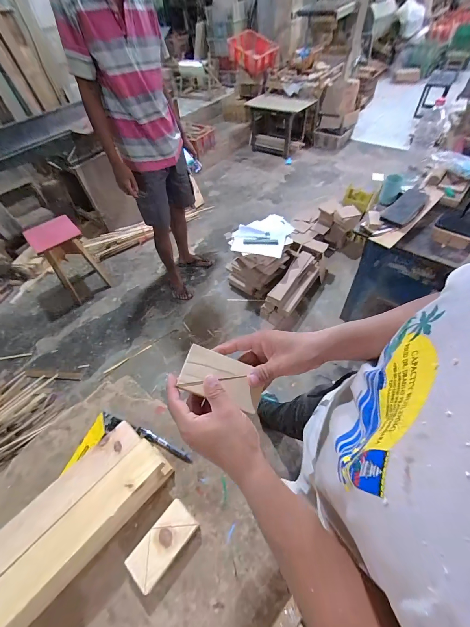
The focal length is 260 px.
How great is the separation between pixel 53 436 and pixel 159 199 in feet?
4.628

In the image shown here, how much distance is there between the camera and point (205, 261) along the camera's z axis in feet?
6.948

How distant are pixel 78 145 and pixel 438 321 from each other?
7.448ft

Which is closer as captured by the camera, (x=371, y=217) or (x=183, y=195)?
(x=371, y=217)

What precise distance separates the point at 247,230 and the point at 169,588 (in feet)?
4.909

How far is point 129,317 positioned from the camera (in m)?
1.884

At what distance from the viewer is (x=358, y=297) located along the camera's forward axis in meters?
1.373

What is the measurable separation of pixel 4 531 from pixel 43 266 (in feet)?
7.341

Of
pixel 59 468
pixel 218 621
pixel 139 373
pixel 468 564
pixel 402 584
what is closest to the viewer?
pixel 468 564

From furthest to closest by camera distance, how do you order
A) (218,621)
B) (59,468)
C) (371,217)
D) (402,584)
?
(371,217), (59,468), (218,621), (402,584)

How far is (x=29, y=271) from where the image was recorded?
7.005ft

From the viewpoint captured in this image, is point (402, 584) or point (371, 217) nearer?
point (402, 584)

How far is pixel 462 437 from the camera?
166 mm

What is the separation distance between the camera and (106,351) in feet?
5.666

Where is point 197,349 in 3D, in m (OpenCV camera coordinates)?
(-0.053, 0.051, 0.372)

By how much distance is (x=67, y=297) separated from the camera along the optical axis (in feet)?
6.586

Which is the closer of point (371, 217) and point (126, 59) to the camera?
point (371, 217)

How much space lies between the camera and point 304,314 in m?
1.756

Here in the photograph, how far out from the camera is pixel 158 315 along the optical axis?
6.019ft

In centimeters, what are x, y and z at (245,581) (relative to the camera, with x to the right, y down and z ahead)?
(1.8, 46.4, 45.6)

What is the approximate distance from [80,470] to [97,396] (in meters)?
0.210

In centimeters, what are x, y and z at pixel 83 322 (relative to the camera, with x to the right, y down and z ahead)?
(-105.5, 6.4, 182.8)

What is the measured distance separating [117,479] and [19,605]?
181mm
